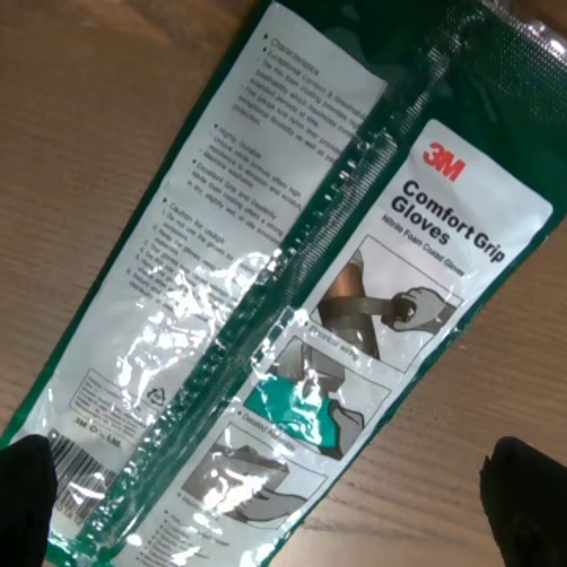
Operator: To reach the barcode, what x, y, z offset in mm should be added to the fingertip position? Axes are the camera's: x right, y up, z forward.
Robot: (-79, -51, 129)
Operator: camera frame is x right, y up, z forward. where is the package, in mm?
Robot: (50, 55, 179)
